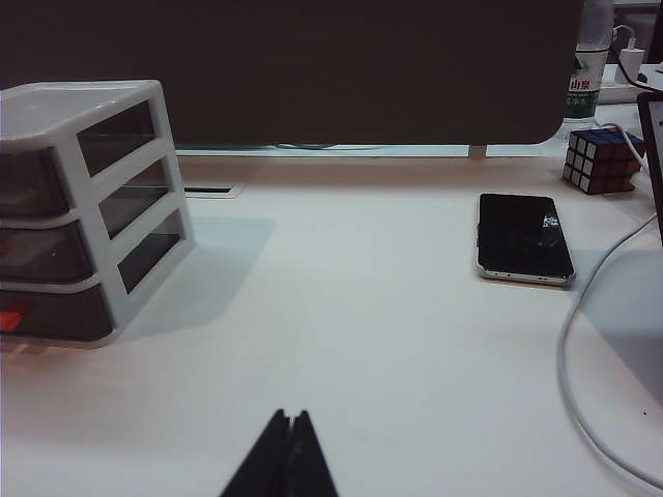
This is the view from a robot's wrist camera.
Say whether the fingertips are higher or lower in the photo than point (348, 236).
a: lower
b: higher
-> a: lower
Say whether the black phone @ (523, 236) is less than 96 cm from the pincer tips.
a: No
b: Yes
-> b: Yes
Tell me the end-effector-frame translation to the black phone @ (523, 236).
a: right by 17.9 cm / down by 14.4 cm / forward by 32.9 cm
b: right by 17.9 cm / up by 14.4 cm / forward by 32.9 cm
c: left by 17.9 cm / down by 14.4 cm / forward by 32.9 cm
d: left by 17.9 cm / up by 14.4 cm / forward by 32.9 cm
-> a: right by 17.9 cm / down by 14.4 cm / forward by 32.9 cm
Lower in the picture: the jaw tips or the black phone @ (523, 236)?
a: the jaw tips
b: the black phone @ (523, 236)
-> a: the jaw tips
